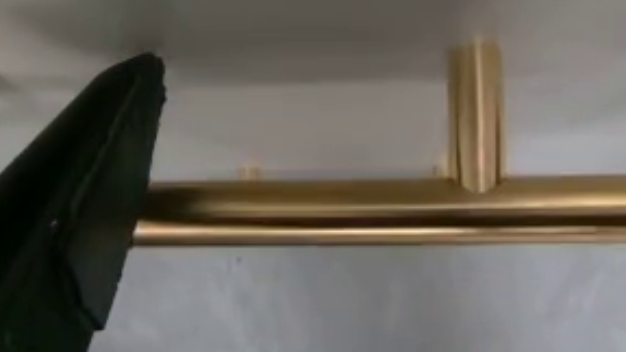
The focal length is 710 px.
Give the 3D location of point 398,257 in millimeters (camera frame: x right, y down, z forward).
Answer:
(61, 56, 507)

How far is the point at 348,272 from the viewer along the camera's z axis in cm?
51.3

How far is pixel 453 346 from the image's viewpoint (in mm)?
497

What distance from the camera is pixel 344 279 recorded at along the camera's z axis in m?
0.513

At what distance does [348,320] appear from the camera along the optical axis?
0.511 metres

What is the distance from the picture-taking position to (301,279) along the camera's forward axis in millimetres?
518

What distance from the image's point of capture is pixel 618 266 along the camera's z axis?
0.482 m

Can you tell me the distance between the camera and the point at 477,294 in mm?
496

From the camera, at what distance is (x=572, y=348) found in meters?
0.483

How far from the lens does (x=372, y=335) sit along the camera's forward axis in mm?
507
